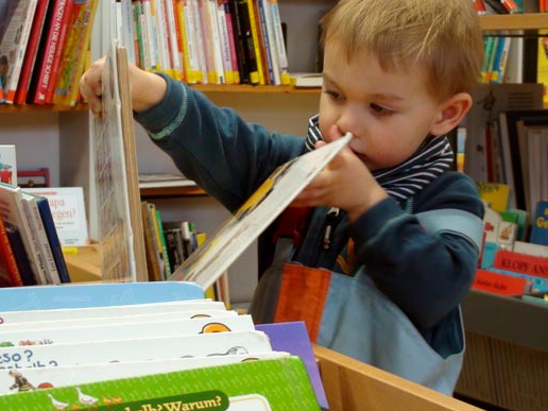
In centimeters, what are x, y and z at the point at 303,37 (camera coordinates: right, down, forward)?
(12, -67, 364)

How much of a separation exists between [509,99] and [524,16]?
0.49 metres

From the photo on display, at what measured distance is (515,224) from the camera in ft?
7.59

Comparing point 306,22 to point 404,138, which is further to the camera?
point 306,22

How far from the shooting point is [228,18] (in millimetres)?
3185

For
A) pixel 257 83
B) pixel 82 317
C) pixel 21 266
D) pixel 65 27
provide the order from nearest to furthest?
1. pixel 82 317
2. pixel 21 266
3. pixel 65 27
4. pixel 257 83

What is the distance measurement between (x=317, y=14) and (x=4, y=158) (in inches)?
90.2

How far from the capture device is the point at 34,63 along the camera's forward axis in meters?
2.74

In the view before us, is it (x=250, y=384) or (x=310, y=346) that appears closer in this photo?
(x=250, y=384)

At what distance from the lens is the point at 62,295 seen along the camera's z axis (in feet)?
2.35

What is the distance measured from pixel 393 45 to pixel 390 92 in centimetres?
6

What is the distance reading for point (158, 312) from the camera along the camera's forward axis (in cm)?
68

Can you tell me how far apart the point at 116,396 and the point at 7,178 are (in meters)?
1.13

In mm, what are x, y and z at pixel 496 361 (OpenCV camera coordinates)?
(545, 382, 2218)

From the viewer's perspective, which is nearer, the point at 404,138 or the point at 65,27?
the point at 404,138

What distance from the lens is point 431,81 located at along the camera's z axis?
1.14 m

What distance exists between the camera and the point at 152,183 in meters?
3.10

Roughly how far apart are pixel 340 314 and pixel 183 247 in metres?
2.14

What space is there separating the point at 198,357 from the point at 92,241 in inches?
78.8

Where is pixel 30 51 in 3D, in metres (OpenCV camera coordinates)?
(-0.73, -0.46, 2.71)

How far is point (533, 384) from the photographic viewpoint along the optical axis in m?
2.13

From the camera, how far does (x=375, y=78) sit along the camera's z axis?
3.60 ft

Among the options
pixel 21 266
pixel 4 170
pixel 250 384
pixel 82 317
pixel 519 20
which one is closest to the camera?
pixel 250 384
